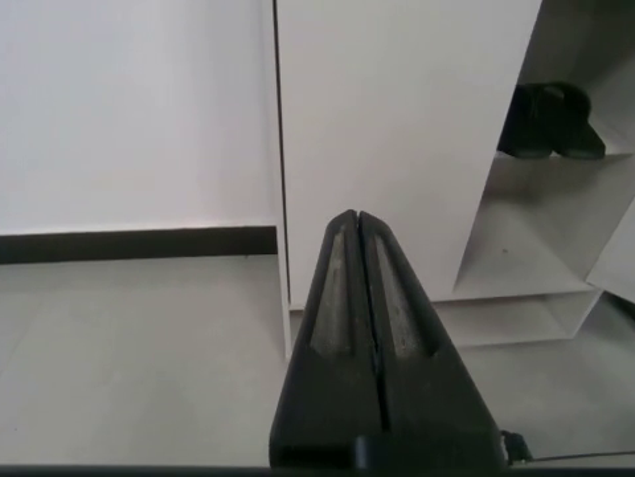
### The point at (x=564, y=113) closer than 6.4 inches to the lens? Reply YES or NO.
NO

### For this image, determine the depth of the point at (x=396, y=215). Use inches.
12.6

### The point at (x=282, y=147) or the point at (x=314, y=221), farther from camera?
point at (x=314, y=221)

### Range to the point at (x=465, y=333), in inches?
16.6

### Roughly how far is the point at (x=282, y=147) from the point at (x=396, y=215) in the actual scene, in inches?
4.0

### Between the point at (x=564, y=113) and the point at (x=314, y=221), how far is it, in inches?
9.4

